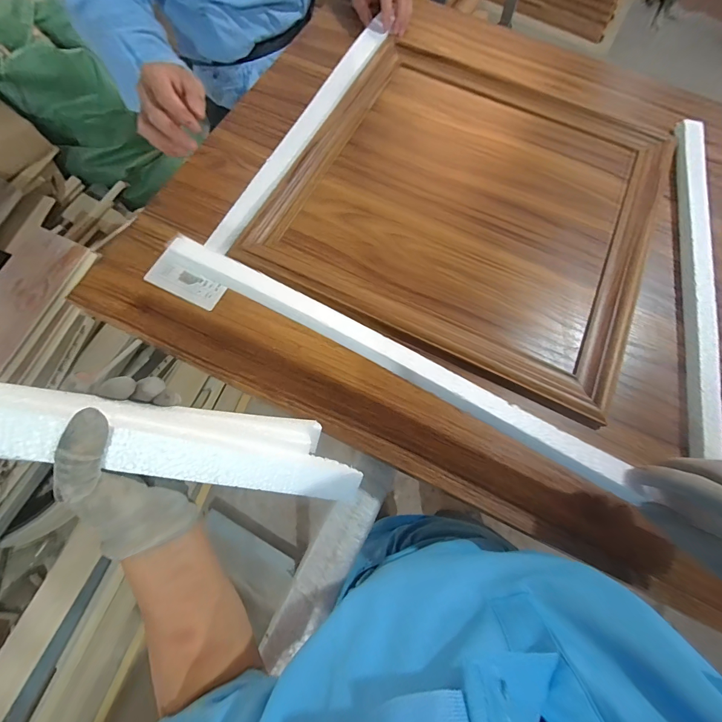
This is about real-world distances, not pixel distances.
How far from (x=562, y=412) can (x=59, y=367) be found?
1300mm

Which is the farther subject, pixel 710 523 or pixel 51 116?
pixel 51 116

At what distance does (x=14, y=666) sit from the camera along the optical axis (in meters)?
1.150

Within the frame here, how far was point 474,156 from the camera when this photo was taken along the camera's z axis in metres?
0.546

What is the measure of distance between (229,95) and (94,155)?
91.6 centimetres

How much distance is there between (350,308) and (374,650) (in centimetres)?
34.2

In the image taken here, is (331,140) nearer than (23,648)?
Yes

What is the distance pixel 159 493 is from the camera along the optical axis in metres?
0.270

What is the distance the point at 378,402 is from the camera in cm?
41.8

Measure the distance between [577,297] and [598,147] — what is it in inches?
12.54

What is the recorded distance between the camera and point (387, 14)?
60.7 centimetres

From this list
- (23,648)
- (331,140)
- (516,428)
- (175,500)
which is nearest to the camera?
(175,500)

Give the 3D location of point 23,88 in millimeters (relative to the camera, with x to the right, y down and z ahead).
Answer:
(-1147, -925, 1159)

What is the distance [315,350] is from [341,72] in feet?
1.593

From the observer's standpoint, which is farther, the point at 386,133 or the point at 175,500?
the point at 386,133

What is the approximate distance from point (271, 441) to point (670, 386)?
0.496 metres

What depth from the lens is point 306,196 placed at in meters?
0.503

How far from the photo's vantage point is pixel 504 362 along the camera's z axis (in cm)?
43.5

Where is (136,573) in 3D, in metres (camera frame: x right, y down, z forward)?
(-0.175, 0.166, 0.266)

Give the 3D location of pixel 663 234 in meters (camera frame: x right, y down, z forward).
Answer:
(0.459, -0.192, 0.518)

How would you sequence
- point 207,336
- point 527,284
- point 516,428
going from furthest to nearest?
point 527,284 > point 207,336 > point 516,428

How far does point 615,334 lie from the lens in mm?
448

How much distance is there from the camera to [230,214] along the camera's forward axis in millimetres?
467
